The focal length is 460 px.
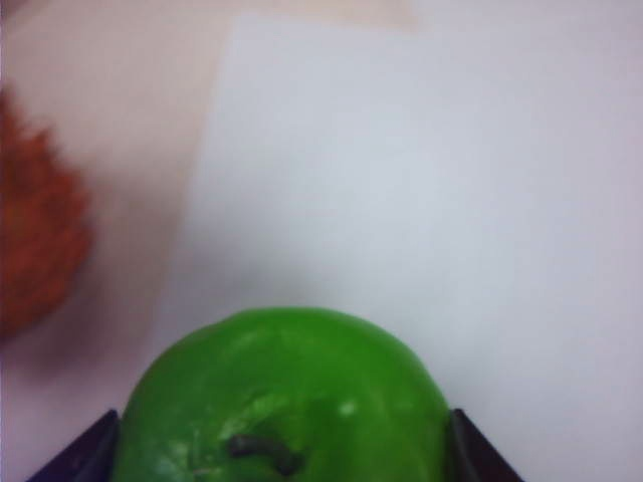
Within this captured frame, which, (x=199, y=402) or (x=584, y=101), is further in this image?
(x=584, y=101)

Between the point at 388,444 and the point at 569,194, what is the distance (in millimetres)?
176

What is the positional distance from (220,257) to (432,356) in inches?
3.89

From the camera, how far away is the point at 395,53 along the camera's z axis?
250 millimetres

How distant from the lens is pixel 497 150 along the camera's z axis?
0.224 meters

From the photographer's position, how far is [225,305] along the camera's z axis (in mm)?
192

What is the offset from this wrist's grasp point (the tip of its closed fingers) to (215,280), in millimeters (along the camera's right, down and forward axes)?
(-39, -19, 101)

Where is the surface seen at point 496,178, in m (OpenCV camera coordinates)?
(0.081, -0.029, 0.218)

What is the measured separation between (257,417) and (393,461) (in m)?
0.025

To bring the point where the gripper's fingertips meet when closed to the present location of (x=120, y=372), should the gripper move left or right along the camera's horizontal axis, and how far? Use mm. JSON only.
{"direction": "left", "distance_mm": 73}

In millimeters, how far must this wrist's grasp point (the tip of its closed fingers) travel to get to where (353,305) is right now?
99

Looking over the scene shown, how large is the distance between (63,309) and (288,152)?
120 mm

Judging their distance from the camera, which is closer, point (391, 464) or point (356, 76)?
point (391, 464)

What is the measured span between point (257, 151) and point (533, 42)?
16.5cm

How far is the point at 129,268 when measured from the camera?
0.198 m

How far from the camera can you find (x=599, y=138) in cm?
22.8

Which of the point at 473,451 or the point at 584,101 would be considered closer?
the point at 473,451

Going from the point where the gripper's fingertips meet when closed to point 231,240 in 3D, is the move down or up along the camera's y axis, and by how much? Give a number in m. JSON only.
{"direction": "up", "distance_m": 0.037}

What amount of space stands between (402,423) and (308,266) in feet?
0.382

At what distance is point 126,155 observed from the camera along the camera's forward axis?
0.222m

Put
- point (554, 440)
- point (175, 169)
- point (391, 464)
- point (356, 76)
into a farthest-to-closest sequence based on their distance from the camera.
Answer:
1. point (356, 76)
2. point (175, 169)
3. point (554, 440)
4. point (391, 464)

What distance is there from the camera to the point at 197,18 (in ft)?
0.850

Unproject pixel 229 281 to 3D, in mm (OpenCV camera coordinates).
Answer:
(-42, 18, 196)

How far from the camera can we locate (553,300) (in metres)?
0.194

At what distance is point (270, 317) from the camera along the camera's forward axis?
98mm

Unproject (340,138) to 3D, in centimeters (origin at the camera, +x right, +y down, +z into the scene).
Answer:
(0.6, -5.0, 22.7)

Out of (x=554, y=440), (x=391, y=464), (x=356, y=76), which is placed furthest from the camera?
(x=356, y=76)
